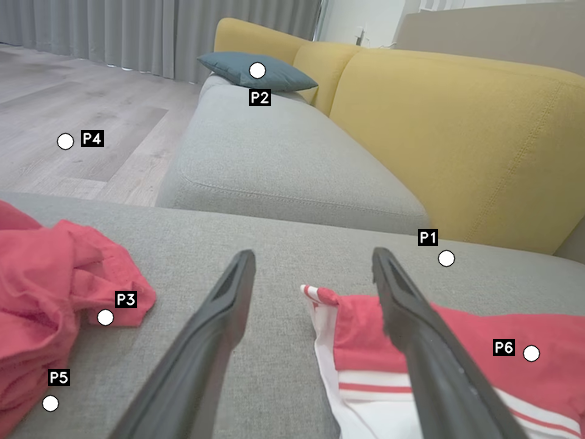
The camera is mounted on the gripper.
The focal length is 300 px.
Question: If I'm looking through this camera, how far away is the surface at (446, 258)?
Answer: 0.38 m

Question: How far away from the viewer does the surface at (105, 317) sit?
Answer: 0.19 m

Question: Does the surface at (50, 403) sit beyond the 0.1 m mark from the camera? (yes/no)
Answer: yes

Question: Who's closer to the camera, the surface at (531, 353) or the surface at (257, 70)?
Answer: the surface at (531, 353)

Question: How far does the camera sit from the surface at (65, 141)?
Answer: 1.31 m

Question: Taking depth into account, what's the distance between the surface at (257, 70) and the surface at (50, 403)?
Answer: 1.58 m

